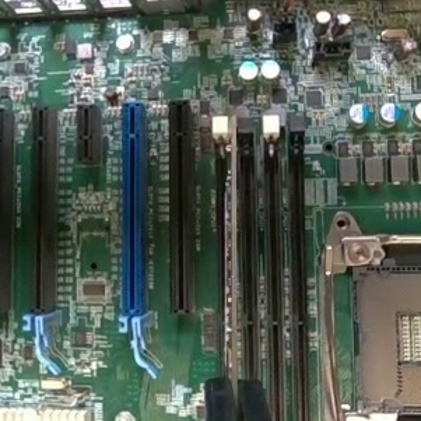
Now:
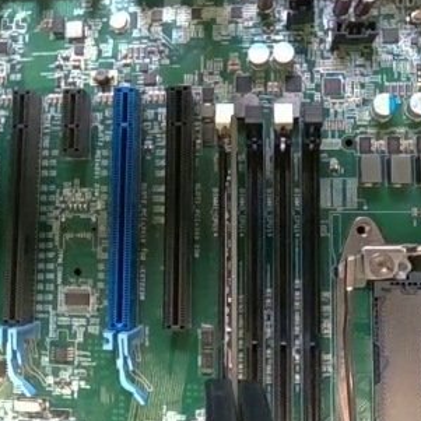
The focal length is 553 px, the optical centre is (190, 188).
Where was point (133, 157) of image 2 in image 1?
[141, 164]
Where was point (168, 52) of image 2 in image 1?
[168, 70]
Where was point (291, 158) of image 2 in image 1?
[279, 162]
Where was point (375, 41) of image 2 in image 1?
[350, 57]
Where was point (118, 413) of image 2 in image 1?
[132, 388]
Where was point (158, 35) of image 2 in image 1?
[159, 55]
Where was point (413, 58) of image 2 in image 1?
[383, 71]
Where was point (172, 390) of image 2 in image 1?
[180, 367]
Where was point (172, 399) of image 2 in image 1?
[180, 374]
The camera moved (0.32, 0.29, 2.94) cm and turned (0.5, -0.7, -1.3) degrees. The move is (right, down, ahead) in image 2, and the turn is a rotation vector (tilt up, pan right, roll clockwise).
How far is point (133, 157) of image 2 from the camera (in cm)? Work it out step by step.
In image 1: (141, 164)
Lens distortion: small
Corrected for the turn = (141, 164) rotated by (-0.5, 0.7, 1.3) degrees = (148, 168)
Disparity in x = 148 - 133 = 15 px
Pixels from centre = 148 - 190 = -42 px
Depth = (focal length * move right - pixels from centre * move ahead) / disparity = (553 * 0.32 - (-42) * 2.94) / 15 = (176.96 - (-123.48)) / 15 = 300.44 / 15 = 20.0 cm
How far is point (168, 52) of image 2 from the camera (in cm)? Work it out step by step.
In image 1: (168, 70)
Lens distortion: small
Corrected for the turn = (168, 70) rotated by (-0.5, 0.7, 1.3) degrees = (177, 75)
Disparity in y = 75 - 52 = 23 px
Pixels from centre = 75 - 188 = -113 px
Depth = (focal length * move down - pixels from centre * move ahead) / disparity = (553 * 0.29 - (-113) * 2.94) / 23 = (160.37 - (-332.22)) / 23 = 492.59 / 23 = 21.4 cm
